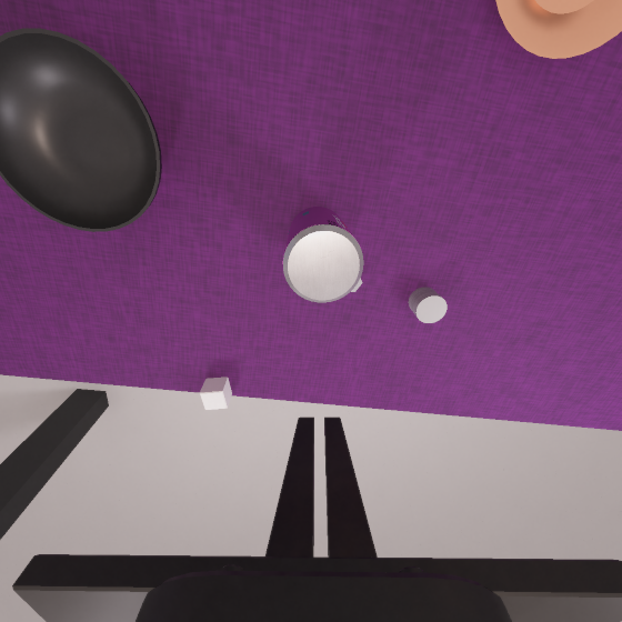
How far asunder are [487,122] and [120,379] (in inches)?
22.21

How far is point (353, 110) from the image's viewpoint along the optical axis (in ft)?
0.941

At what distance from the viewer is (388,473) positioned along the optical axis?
6.163 ft

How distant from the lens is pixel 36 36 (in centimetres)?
22.7

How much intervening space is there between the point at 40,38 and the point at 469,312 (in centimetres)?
51.1

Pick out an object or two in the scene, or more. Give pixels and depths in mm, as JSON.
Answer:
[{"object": "cylinder", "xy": [427, 304], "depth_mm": 353}, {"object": "cube", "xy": [216, 393], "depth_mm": 402}, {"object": "can", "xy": [321, 257], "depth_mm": 228}, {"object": "bowl", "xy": [73, 133], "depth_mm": 286}]

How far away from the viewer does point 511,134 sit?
0.984ft

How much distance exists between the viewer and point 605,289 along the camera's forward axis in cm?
38.2

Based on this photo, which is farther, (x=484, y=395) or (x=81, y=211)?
(x=484, y=395)

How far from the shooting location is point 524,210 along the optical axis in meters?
0.334

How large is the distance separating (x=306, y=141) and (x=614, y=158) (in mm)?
335

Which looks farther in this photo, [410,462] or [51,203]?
[410,462]

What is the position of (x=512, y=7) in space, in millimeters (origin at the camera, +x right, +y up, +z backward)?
(172, 259, -246)

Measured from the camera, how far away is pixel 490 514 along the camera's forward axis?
6.967ft

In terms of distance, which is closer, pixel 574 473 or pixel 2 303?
pixel 2 303

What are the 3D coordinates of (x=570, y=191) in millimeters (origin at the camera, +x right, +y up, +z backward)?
(294, 135, -326)

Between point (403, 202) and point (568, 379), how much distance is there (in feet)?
1.298

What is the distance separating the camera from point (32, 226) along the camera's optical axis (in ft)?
1.074
